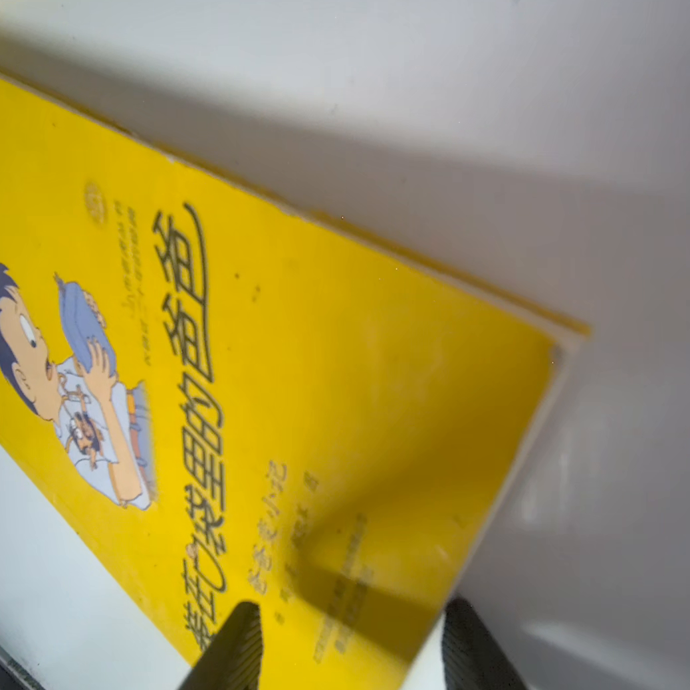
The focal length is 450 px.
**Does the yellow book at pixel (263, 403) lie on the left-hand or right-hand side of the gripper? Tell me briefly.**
Left!

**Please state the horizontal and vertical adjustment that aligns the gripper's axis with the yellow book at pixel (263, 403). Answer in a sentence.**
It's 17 millimeters left and 42 millimeters up.

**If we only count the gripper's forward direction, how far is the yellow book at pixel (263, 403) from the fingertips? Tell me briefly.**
17 millimeters along the approach axis.

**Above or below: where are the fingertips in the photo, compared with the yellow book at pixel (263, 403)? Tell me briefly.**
In the photo, the fingertips are below the yellow book at pixel (263, 403).

